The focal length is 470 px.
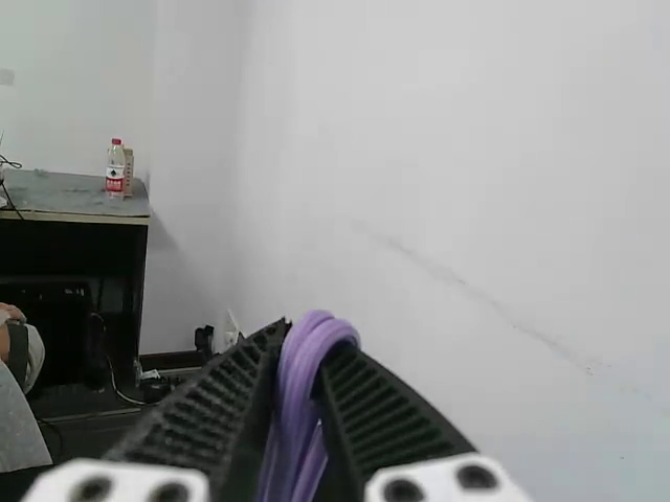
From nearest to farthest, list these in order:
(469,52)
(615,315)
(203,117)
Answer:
(615,315), (469,52), (203,117)

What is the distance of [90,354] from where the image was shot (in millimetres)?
1881

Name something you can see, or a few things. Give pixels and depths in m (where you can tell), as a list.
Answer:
- bottle (116,166): 1.861 m
- pouch (298,418)
- white wall (471,156): 0.645 m

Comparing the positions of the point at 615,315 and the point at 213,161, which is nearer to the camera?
the point at 615,315

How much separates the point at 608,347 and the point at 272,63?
3.959 feet

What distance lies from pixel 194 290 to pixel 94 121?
0.793m

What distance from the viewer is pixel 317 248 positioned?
1.113m

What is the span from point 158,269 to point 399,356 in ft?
4.650

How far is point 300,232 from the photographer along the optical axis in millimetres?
1207

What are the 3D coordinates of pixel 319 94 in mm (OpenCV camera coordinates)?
(-20, -354, 1107)

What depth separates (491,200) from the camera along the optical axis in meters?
0.610

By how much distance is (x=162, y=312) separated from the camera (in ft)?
6.624

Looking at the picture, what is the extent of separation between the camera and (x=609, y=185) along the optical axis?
18.52 inches

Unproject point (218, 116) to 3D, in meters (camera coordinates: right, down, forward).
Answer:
(-0.423, -0.499, 1.824)

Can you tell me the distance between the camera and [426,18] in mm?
740

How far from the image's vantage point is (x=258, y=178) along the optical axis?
1.532 meters

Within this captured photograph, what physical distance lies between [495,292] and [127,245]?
5.486ft

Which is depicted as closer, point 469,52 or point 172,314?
point 469,52
